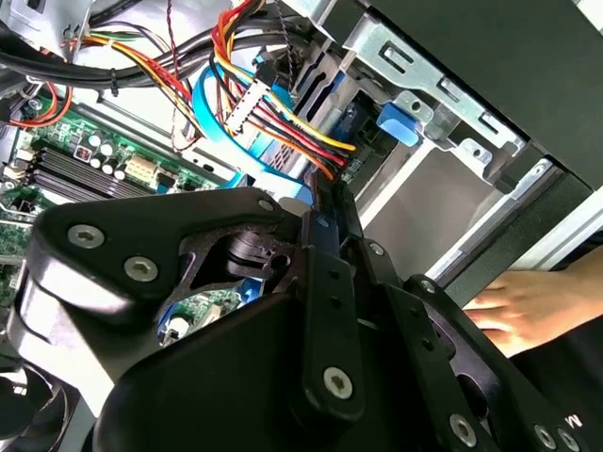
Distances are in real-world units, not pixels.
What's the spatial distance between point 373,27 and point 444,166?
135 mm
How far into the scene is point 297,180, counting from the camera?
159 mm
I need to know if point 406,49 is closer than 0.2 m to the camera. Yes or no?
yes
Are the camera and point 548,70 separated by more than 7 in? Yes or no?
no
